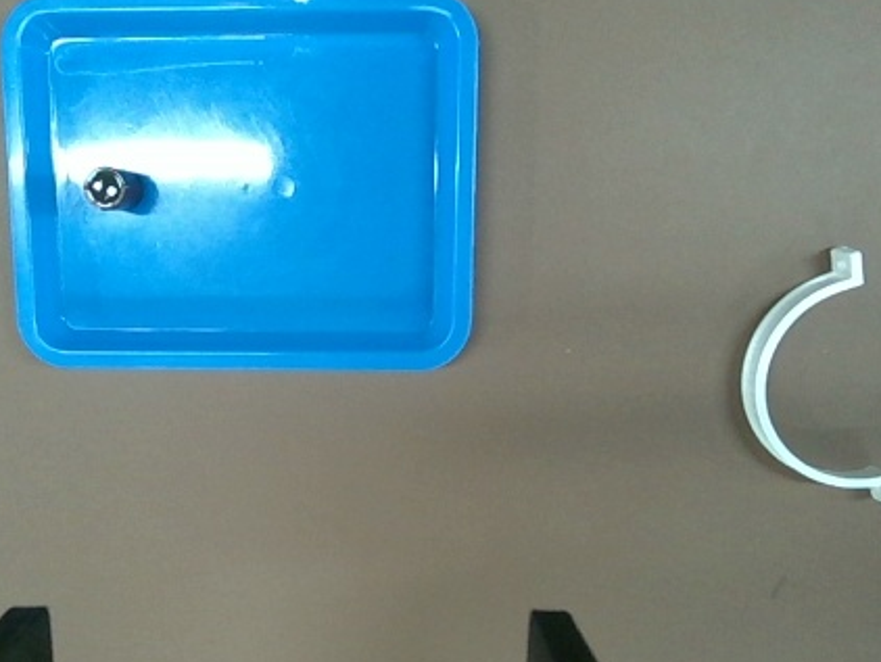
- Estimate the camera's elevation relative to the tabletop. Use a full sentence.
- The camera is 60.9 cm above the tabletop.
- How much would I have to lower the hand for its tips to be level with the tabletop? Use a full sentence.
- The fingertips are 45.7 cm off the tabletop.
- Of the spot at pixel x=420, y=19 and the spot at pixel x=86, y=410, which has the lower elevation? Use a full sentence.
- Of the spot at pixel x=420, y=19 and the spot at pixel x=86, y=410, the spot at pixel x=86, y=410 is lower.
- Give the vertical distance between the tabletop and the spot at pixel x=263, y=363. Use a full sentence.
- Measured up from the tabletop, the spot at pixel x=263, y=363 is at 2.7 cm.
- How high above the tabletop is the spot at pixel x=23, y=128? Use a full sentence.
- Relative to the tabletop, the height of the spot at pixel x=23, y=128 is 2.5 cm.
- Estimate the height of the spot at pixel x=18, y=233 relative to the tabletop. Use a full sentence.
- Measured up from the tabletop, the spot at pixel x=18, y=233 is at 2.5 cm.
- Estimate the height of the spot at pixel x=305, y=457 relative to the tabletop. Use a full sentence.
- The spot at pixel x=305, y=457 is 0.0 cm above the tabletop.
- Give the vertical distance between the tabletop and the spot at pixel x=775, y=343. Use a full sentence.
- Relative to the tabletop, the height of the spot at pixel x=775, y=343 is 2.3 cm.
